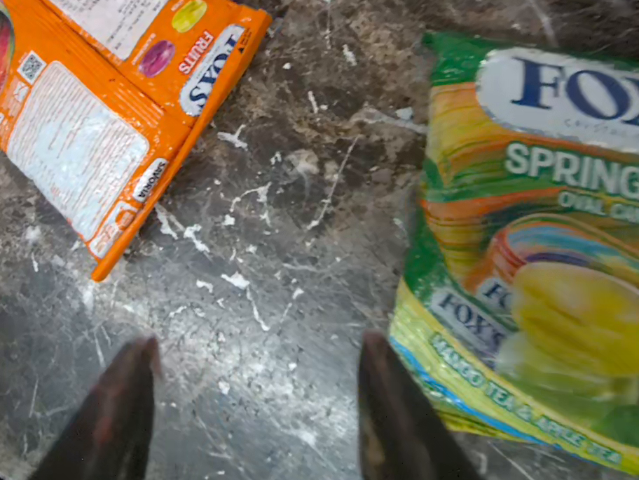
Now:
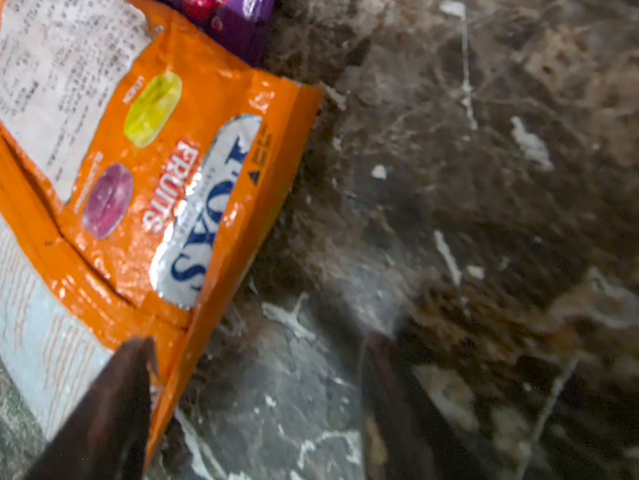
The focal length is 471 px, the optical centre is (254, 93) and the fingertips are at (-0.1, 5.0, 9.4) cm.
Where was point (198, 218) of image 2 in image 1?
[207, 69]
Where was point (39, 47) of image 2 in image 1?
out of view
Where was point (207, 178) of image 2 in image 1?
[215, 51]
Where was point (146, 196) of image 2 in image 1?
[182, 56]
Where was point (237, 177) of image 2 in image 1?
[229, 52]
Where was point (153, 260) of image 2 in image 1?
[182, 89]
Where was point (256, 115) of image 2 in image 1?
[242, 25]
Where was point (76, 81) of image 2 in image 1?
out of view
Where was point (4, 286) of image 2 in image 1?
[62, 111]
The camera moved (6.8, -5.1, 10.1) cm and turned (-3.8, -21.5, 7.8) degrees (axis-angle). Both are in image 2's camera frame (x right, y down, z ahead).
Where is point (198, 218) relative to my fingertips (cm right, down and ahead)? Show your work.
Match in image 1: (207, 69)
Lens distortion: small
Corrected for the turn = (207, 69) rotated by (3.8, 21.5, -7.8) degrees = (382, 30)
Disparity in y = 30 - 218 = -188 px
Pixels from centre = 30 - 93 = -63 px
Depth = (focal length * move down - pixels from centre * move ahead) / disparity = (471 * (-5.1) - (-63) * 10.1) / (-188) = (-2402.1 - (-636.3)) / (-188) = -1765.8 / (-188) = 9.4 cm
Right of the camera ≈ -1.1 cm
Down from the camera ≈ 2.3 cm
Offset = (right, down, depth) - fingertips = (-1.1, 2.3, 9.4) - (-0.1, 5.0, 9.4) = (-1.0, -2.7, 0.0) cm
Between the fingers? no
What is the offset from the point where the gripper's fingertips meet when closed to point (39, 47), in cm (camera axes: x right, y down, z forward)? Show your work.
Match in image 1: out of view, so can't triangulate
Depth by eye ≈ 13.0 cm
Right of the camera = (x - centre x) * depth / focal length = (39 - 254) * 13.0 / 471 = -5.9 cm
Down from the camera = (y - centre y) * depth / focal length = (47 - 93) * 13.0 / 471 = -1.3 cm
Offset = (right, down, depth) - fingertips = (-5.9, -1.3, 13.0) - (-0.1, 5.0, 9.4) = (-5.8, -6.3, 3.6) cm
Between the fingers? no
